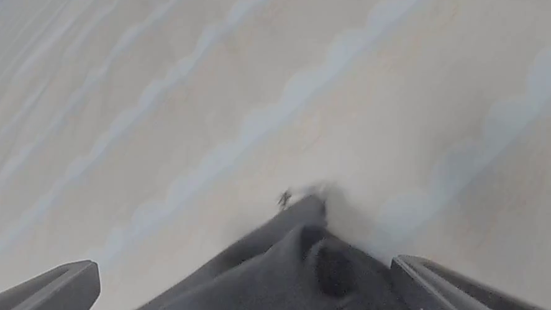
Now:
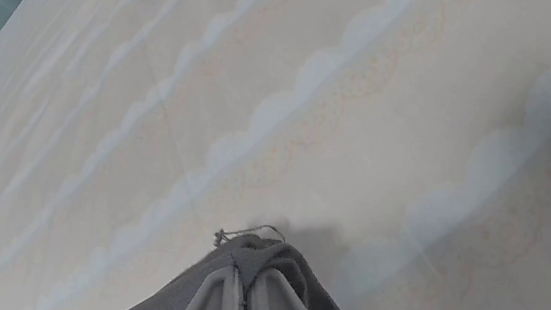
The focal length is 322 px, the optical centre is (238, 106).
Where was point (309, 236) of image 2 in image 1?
[346, 199]
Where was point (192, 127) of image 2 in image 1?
[220, 100]
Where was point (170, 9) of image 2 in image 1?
out of view
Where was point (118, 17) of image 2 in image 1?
[126, 0]
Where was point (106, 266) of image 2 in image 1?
[127, 241]
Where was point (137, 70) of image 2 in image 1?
[152, 50]
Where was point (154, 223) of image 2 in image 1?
[182, 194]
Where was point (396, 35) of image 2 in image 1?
[416, 18]
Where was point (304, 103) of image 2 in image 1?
[335, 76]
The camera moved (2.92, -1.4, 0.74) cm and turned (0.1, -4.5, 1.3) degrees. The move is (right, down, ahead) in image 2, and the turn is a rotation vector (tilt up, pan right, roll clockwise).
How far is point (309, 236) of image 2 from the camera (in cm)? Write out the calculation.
In image 1: (346, 199)
Lens distortion: too large to triangulate
Depth by eye ≈ 11.5 cm
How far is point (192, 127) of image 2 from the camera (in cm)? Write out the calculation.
In image 1: (220, 100)
Lens distortion: small
With the camera's turn undone = (220, 100) rotated by (-0.1, 4.5, -1.3) degrees = (245, 101)
Disparity in x = 245 - 192 = 53 px
Pixels from centre = 245 - 238 = 7 px
Depth = (focal length × move right - pixels from centre × move ahead) / disparity = (322 × 2.92 - 7 × 0.74) / 53 = (940.24 - 5.18) / 53 = 935.06 / 53 = 17.6 cm
